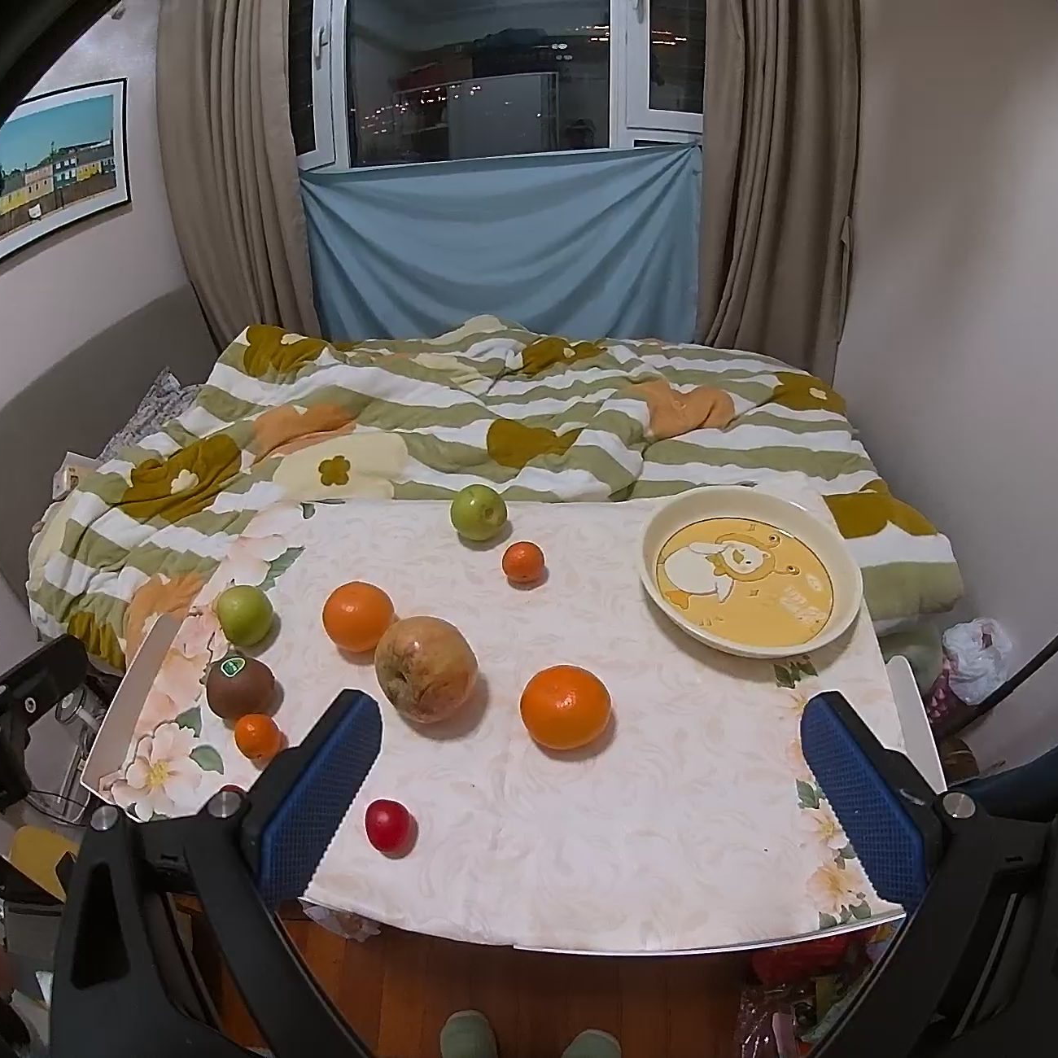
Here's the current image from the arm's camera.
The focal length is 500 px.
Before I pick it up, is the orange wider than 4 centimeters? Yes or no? yes
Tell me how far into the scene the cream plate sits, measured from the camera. around 43.6 centimeters
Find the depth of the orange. around 30.4 centimeters
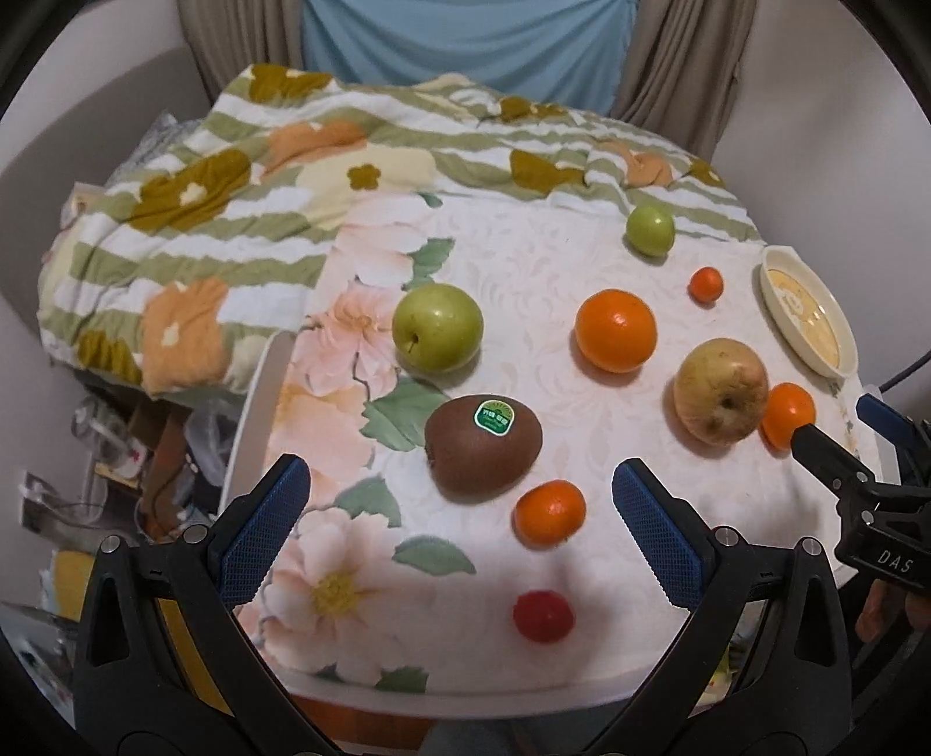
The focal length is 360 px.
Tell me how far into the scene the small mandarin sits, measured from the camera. around 15.8 centimeters
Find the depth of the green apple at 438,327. around 19.7 centimeters
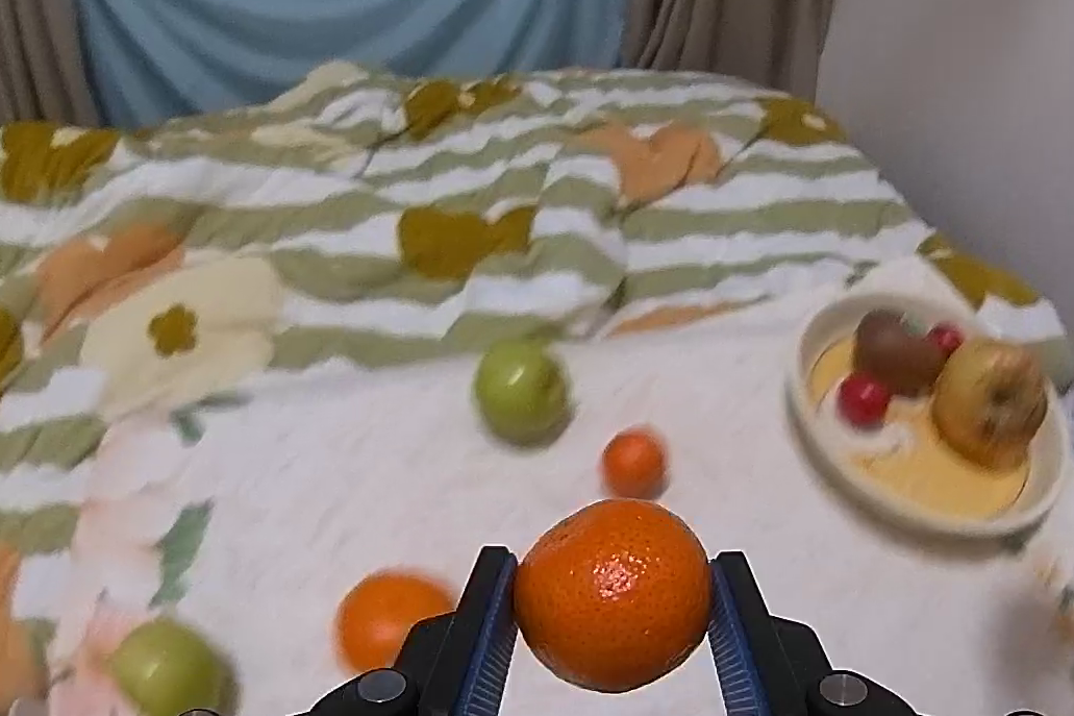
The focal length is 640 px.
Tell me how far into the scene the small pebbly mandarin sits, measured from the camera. around 9.9 centimeters
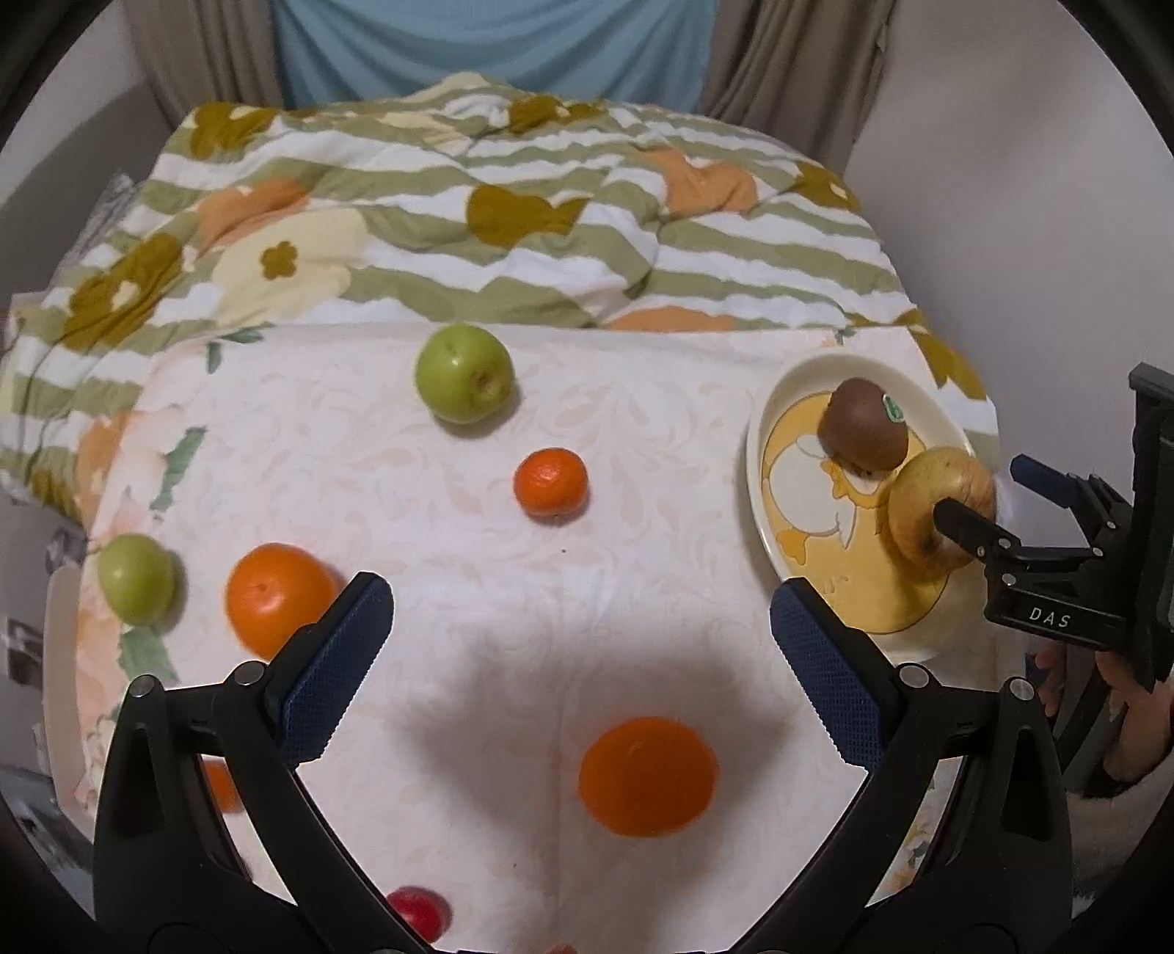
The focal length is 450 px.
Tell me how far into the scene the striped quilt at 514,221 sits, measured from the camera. around 57.0 centimeters
